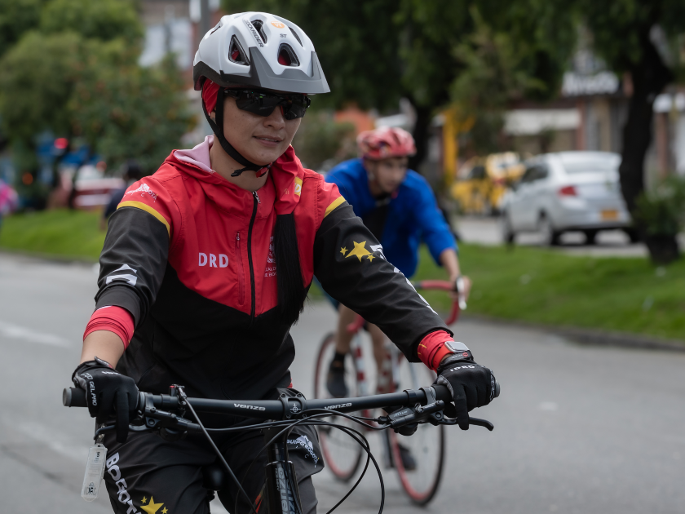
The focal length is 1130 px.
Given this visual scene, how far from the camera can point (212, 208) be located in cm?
287

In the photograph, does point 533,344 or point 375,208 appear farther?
point 533,344

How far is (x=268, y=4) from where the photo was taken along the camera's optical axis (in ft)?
60.1

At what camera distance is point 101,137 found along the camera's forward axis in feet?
88.6

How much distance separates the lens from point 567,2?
503 inches

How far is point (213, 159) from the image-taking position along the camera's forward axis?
2.95 m

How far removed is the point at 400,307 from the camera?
283 cm

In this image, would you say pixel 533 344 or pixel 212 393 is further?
pixel 533 344

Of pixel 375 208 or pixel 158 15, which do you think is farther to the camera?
pixel 158 15

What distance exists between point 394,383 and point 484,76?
11.1m

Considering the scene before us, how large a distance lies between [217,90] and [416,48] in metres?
14.4

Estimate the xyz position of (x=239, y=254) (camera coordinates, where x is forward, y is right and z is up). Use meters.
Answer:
(2.86, -0.26, 0.01)

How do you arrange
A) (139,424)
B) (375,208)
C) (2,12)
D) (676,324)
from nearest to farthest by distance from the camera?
(139,424) < (375,208) < (676,324) < (2,12)

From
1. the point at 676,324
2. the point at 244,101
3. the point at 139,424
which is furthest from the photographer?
the point at 676,324

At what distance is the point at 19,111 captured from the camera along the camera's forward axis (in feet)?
108

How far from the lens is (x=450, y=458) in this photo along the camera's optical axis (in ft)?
22.5

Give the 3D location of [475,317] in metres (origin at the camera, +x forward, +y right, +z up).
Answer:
(14.28, 1.68, -0.76)

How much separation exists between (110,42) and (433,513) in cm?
3167

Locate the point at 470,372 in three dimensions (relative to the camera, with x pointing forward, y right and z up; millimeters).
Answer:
(2602, 295, -265)

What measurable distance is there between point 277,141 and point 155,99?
2315cm

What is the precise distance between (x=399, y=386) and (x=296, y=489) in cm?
349

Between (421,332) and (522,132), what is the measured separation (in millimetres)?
16784

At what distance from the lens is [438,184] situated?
1914cm
